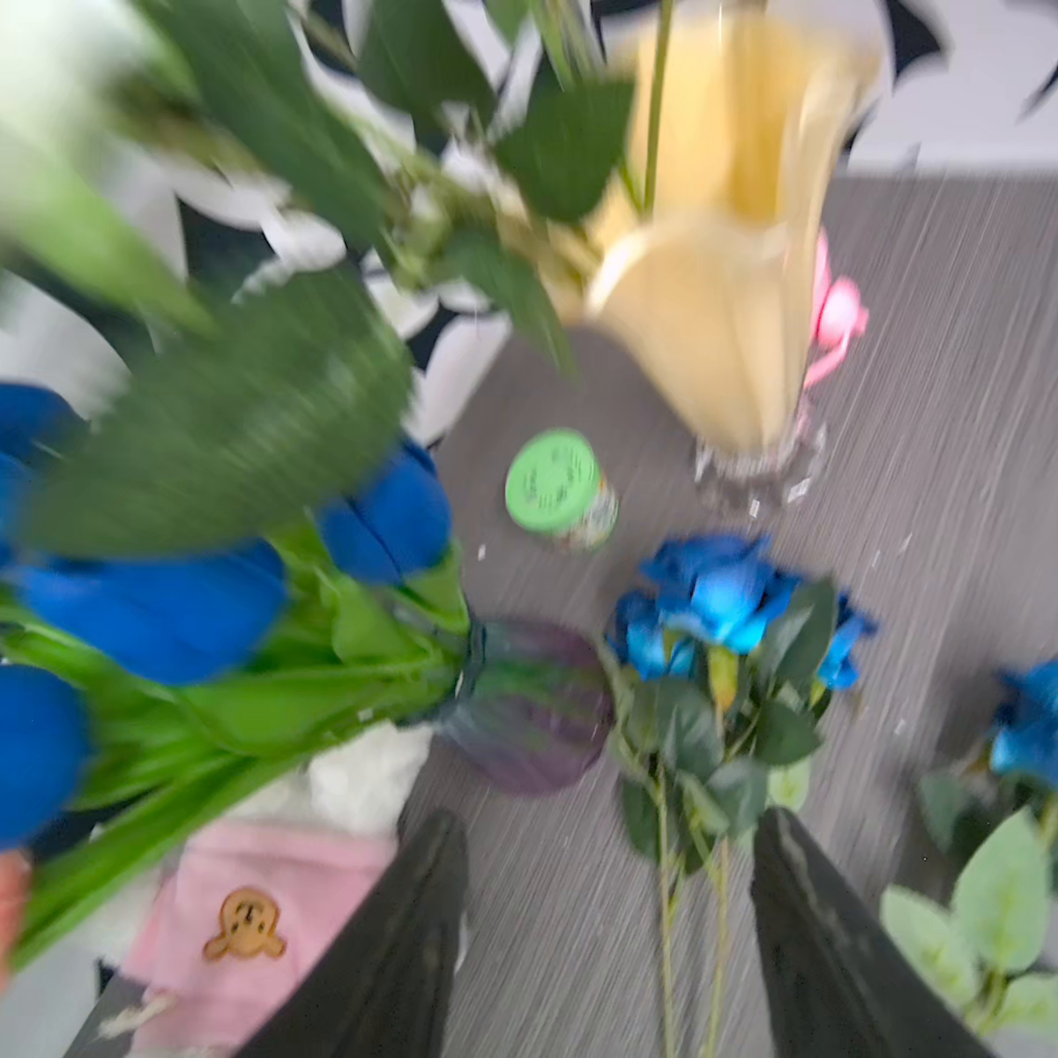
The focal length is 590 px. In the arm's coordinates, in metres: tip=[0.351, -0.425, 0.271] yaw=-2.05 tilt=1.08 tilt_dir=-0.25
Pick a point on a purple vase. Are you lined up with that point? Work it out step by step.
Purple vase: pixel (531, 707)
Where the gripper would land if lowered straight down: (805, 883)
Error right in the image ≈ -0.112 m
Error up in the image ≈ 0.073 m
Image right, in the arm's axes = (cos(yaw), sin(yaw)) = (cos(-2.05), sin(-2.05)) = (-0.461, -0.887)
Image up, in the arm's axes = (-sin(yaw), cos(yaw)) = (0.887, -0.461)
Move = error right × image right + error up × image up = -0.112 × (-0.461, -0.887) + 0.073 × (0.887, -0.461) = (0.116, 0.066) m
Target = tip + move = (0.351, -0.425) + (0.116, 0.066) = (0.467, -0.359) m
Length of the move = √(0.116² + 0.066²) = 0.133 m
Lined up (within 0.02 m)? 0.133 ≥ 0.02, so no
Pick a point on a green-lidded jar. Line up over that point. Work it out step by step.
Green-lidded jar: pixel (557, 478)
Where the gripper would land if lowered straight down: (805, 883)
Error right in the image ≈ -0.113 m
Error up in the image ≈ 0.221 m
Image right, in the arm's axes = (cos(yaw), sin(yaw)) = (cos(-2.05), sin(-2.05)) = (-0.461, -0.887)
Image up, in the arm's axes = (-sin(yaw), cos(yaw)) = (0.887, -0.461)
Move = error right × image right + error up × image up = -0.113 × (-0.461, -0.887) + 0.221 × (0.887, -0.461) = (0.248, -0.002) m
Target = tip + move = (0.351, -0.425) + (0.248, -0.002) = (0.599, -0.427) m
Length of the move = √(0.248² + (-0.002)²) = 0.248 m
Already lined up (within 0.02 m)? 0.248 ≥ 0.02, so no
